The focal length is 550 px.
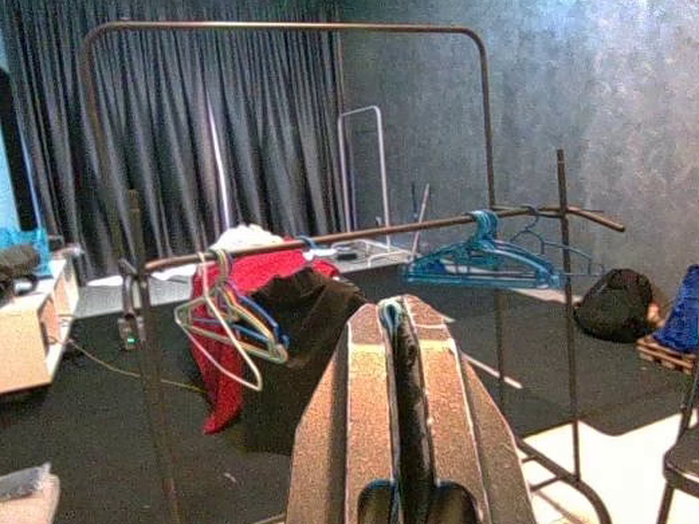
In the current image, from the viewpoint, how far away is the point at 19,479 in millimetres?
1086

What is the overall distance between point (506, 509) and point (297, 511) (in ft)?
0.083

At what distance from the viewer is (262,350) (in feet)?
3.073

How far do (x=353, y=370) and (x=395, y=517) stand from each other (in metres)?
0.021

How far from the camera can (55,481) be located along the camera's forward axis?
111.8cm

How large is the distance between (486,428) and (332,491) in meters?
0.023

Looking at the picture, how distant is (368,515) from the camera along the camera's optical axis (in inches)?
2.54

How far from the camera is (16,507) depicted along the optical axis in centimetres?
101.8

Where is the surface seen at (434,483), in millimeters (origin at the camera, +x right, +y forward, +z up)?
(10, 67, -27)

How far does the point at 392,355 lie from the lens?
8.8 centimetres

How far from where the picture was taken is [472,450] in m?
0.069

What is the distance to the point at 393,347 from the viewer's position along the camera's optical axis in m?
0.091

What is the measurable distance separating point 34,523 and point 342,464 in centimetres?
117.9

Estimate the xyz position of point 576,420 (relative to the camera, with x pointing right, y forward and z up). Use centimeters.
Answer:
(52.5, 125.9, -36.7)

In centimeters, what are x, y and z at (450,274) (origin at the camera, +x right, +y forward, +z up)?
(22.7, 122.9, -2.6)

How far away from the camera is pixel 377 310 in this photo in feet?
0.338

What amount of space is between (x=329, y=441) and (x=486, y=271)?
117.0 centimetres

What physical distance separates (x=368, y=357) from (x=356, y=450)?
0.76 inches
